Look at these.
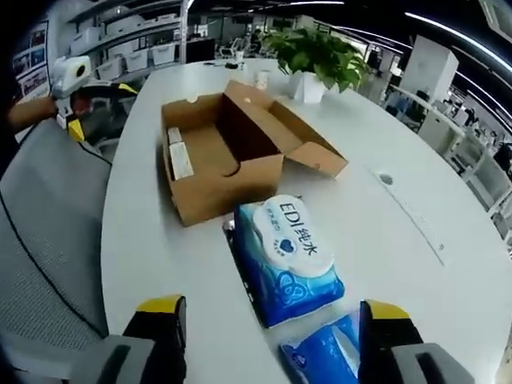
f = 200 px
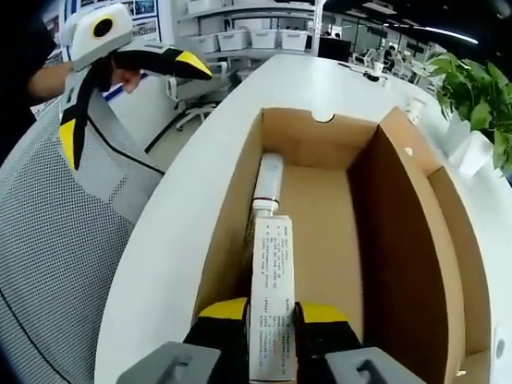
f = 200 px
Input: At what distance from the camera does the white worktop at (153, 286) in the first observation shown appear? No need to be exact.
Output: 21 centimeters or so.
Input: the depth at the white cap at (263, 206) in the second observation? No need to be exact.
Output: Roughly 20 centimeters from the viewpoint.
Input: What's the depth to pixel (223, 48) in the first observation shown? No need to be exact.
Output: It's roughly 424 centimeters from the lens.
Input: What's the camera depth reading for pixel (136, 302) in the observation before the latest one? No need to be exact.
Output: 19 centimeters.
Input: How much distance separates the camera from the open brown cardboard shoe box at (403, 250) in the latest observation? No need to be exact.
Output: 13 centimeters, roughly.
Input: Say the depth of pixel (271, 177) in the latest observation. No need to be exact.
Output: 22 centimeters from the camera.
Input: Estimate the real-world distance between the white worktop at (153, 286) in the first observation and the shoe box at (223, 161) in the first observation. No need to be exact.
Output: Just about 26 centimeters.
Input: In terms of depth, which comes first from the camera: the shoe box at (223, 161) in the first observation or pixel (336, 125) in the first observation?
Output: That's the shoe box at (223, 161) in the first observation.
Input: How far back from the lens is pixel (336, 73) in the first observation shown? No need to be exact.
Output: Looks like 54 centimeters.
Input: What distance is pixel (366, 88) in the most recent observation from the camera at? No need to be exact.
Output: It's 61 centimeters away.
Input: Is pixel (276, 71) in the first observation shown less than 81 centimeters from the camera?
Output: nope
